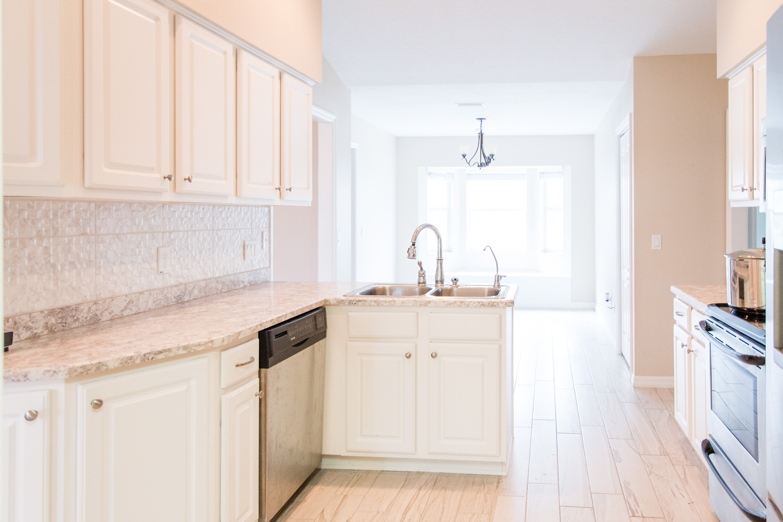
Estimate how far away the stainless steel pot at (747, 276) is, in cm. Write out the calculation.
Edge pixels: (746, 249), (748, 311)
True span ~ 23.6 cm
Span in pixels = sqrt((748 - 746)**2 + (311 - 249)**2) = 62 px
Focal length ~ 630 px
Depth = focal length * true span / span in pixels = 630 * 23.6 / 62 = 239.8 cm
